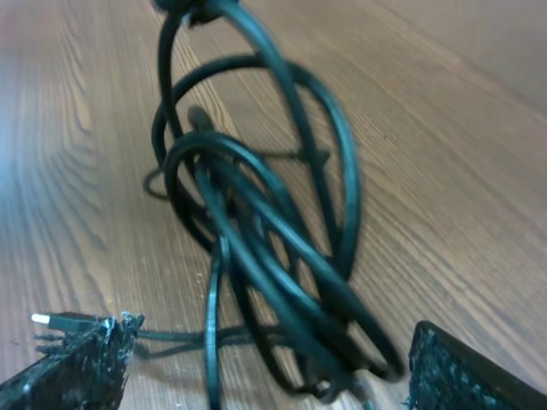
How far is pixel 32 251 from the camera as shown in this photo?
32.3cm

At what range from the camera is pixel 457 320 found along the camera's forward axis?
0.928 feet

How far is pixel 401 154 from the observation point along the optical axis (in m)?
0.41

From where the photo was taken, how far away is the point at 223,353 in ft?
0.87

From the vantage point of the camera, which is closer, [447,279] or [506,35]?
[447,279]

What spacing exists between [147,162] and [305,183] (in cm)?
17.2

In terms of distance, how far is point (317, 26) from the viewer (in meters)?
0.63

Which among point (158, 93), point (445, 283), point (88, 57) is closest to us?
point (445, 283)

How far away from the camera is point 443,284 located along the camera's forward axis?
0.997 feet

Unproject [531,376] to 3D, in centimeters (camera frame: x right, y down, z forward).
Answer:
(18.0, 12.0, 25.6)

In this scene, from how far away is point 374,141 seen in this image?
1.394 feet

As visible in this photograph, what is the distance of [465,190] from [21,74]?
59.9 cm

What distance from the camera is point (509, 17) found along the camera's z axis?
0.48 m

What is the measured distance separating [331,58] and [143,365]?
47.9 cm

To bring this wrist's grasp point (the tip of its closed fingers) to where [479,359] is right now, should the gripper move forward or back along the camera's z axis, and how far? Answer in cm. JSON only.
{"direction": "back", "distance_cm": 2.3}

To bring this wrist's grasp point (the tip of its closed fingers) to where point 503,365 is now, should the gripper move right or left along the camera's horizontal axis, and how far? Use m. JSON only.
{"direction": "right", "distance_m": 0.164}

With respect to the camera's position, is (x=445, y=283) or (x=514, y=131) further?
(x=514, y=131)

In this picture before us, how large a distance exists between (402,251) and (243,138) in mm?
215

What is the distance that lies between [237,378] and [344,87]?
1.286ft

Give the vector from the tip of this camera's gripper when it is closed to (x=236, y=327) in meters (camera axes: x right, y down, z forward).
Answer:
(-0.028, 0.058, 0.183)

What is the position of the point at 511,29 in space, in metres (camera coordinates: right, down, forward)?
(0.313, -0.232, 0.482)

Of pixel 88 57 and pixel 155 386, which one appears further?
pixel 88 57

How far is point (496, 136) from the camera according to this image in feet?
1.43

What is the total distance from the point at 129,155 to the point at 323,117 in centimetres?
23.0

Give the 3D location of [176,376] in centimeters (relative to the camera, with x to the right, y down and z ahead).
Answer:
(-6.8, 11.9, 25.5)

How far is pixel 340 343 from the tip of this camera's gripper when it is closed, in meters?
0.03

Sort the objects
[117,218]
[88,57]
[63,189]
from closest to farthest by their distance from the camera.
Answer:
[117,218] < [63,189] < [88,57]
